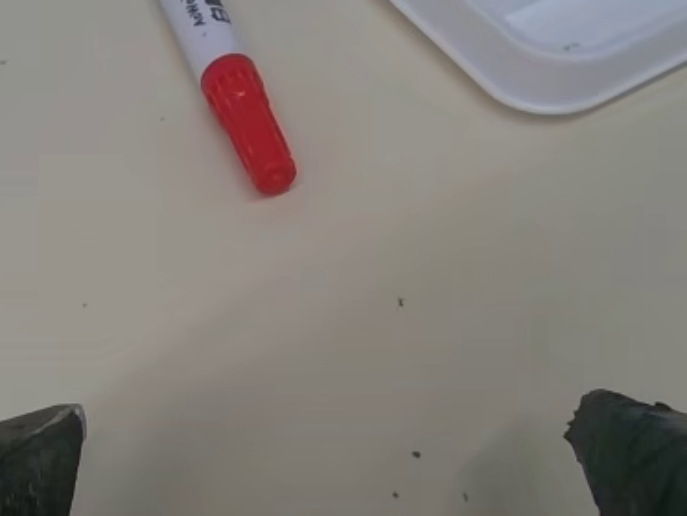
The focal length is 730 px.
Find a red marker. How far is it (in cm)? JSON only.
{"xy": [231, 83], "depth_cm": 16.3}
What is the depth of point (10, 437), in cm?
8.2
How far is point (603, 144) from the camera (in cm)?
16.3
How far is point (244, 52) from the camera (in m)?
0.168
